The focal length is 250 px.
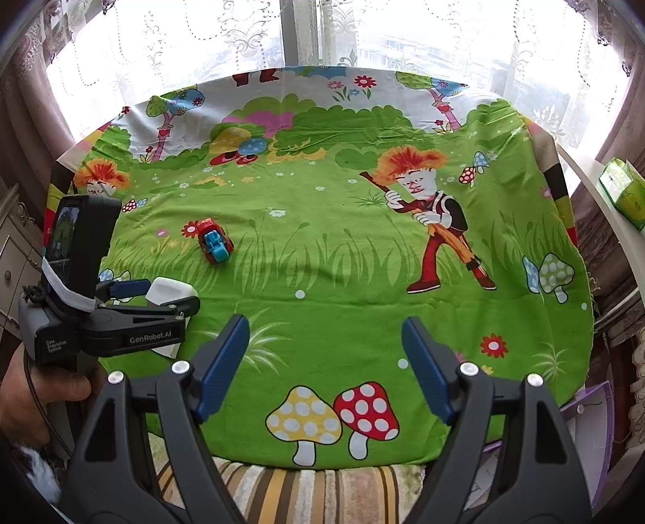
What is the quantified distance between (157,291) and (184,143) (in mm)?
352

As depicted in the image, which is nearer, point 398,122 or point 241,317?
point 241,317

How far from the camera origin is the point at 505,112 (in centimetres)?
27.4

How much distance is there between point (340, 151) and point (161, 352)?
1.283ft

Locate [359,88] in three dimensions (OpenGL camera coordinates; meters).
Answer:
(0.073, 0.347, -0.407)

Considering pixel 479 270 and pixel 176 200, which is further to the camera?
pixel 176 200

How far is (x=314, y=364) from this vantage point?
0.21m

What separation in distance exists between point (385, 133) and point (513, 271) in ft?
1.02

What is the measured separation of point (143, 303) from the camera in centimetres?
25.1

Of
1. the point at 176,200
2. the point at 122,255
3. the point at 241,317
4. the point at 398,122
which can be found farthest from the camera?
the point at 398,122

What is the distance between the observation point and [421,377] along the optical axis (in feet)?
0.28

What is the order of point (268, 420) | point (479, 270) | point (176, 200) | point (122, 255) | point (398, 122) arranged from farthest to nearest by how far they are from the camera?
point (398, 122) > point (176, 200) > point (122, 255) > point (479, 270) > point (268, 420)

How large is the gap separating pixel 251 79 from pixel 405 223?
17.20 inches

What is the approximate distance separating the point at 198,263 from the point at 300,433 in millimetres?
224

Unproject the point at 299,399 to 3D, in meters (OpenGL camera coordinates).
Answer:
(-0.021, -0.123, -0.196)

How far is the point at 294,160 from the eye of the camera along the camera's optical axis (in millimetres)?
399

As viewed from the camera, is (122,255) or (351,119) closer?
(122,255)

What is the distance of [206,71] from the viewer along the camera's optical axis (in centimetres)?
40.8

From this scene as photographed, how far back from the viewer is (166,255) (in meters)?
0.29

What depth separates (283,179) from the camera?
37.1 centimetres

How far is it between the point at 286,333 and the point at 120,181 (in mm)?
457

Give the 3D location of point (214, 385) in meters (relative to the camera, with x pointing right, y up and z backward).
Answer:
(-0.038, -0.044, -0.074)

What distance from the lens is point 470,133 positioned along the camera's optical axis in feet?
1.03
